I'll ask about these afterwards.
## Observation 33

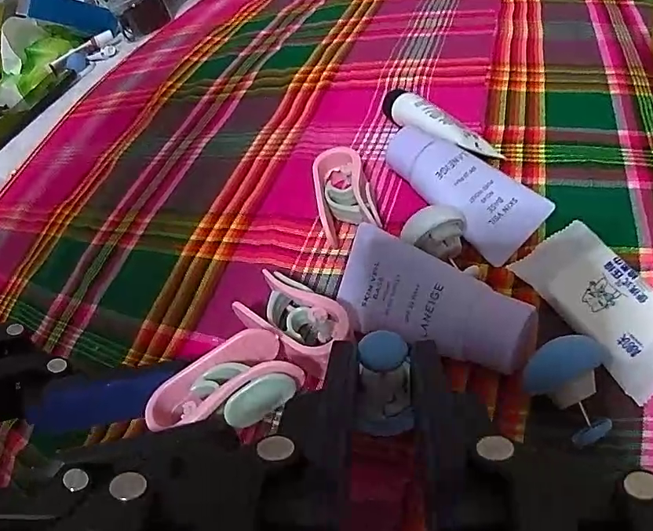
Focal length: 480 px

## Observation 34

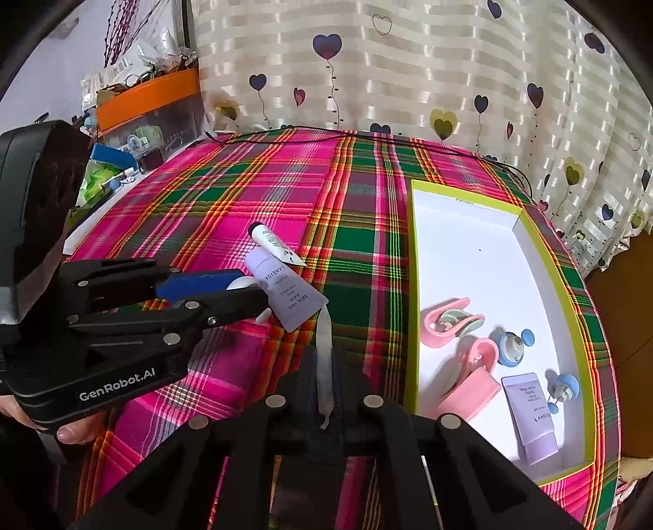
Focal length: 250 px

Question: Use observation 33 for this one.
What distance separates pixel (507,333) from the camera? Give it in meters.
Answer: 0.129 m

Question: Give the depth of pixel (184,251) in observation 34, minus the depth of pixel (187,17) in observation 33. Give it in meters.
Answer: -0.280 m

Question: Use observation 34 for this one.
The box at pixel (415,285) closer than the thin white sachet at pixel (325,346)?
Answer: no

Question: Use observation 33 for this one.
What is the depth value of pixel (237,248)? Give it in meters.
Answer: 0.216 m

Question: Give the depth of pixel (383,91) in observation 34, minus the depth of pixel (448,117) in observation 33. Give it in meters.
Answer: 0.195 m

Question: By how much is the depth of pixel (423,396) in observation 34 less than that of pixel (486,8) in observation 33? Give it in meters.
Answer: 0.175 m

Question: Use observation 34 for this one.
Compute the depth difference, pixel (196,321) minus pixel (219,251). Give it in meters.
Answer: -0.122 m

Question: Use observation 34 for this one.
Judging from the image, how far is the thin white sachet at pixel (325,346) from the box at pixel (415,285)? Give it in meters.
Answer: 0.080 m

